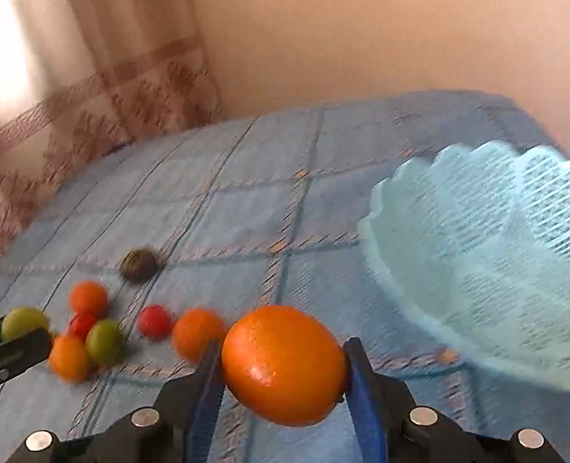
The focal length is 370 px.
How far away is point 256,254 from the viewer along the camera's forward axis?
0.322 meters

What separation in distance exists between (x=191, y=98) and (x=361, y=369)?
1313mm

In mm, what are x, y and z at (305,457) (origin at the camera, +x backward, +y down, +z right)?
(-166, 118, 11)

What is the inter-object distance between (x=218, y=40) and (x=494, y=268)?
1.254 m

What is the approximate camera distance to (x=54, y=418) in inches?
8.47

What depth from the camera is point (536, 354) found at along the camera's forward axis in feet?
0.532

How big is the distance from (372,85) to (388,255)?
114.4 centimetres

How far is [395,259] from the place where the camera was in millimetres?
192

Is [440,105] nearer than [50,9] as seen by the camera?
Yes

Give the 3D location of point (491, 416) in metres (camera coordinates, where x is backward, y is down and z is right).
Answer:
(-0.147, 0.092, 0.106)

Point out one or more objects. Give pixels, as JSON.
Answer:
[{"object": "light blue lace basket", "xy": [532, 261]}]

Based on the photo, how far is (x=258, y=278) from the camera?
0.968 feet

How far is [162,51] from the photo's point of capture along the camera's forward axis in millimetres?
1123

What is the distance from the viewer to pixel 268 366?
0.321 ft

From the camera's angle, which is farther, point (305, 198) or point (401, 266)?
point (305, 198)

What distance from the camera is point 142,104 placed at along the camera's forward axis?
2.989ft

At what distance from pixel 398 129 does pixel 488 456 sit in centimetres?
44.5
